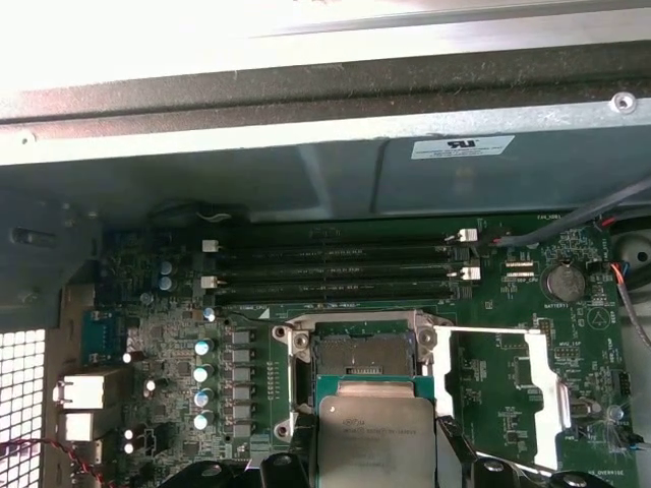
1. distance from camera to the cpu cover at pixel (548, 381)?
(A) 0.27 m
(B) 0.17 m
(B) 0.17 m
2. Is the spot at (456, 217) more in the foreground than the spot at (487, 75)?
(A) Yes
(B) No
(B) No
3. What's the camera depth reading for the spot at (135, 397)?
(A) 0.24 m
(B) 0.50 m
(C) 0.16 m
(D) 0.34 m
(A) 0.24 m
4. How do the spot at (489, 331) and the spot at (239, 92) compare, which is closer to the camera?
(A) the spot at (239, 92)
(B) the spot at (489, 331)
(A) the spot at (239, 92)
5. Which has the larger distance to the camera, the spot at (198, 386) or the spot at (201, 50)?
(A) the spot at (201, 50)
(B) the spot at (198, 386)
(A) the spot at (201, 50)
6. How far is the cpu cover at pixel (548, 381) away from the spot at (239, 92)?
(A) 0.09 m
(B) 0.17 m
(B) 0.17 m
